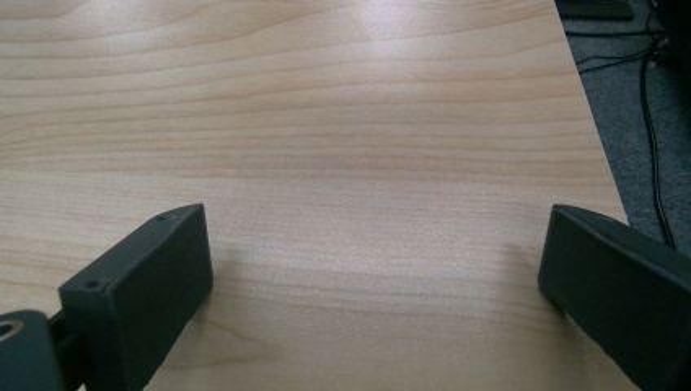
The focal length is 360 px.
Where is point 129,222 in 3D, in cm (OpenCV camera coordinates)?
(-6.5, 0.8, 10.6)

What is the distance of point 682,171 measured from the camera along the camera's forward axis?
90.2 cm

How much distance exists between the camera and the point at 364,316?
9.5 cm

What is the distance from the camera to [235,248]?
0.337 ft

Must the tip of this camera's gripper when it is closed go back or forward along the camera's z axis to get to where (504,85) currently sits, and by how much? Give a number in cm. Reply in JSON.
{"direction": "forward", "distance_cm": 1.8}

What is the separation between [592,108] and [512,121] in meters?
1.11

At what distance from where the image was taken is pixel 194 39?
14.0 cm

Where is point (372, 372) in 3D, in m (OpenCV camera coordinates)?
(0.007, 0.045, 0.089)

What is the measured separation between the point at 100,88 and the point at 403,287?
12.8 cm

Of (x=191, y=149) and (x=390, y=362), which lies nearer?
(x=390, y=362)

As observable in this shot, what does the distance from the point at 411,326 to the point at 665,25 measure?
1.44 m

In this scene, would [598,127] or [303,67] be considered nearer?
[303,67]

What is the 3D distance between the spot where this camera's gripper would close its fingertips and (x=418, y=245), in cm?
1.7

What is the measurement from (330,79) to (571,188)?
90 mm

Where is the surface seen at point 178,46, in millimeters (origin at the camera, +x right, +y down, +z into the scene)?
(-66, -59, 139)

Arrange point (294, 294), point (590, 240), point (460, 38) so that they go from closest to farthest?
point (590, 240), point (294, 294), point (460, 38)

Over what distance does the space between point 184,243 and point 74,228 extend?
2.28 inches

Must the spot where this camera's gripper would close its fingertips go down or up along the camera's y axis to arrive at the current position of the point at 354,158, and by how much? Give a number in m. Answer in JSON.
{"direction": "up", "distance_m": 0.018}

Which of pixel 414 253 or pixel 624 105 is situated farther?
pixel 624 105

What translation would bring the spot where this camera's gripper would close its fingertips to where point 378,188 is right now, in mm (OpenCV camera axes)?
(2, -9, -1)

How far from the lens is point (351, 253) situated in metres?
0.10

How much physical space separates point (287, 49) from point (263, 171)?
5.5 centimetres

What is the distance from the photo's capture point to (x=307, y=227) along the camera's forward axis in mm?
106

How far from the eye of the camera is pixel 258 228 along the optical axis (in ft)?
0.35

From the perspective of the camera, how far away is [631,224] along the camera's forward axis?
84.8 centimetres

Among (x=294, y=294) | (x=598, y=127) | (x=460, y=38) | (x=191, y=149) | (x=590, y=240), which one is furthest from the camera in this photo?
(x=598, y=127)

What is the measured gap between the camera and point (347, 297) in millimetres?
97
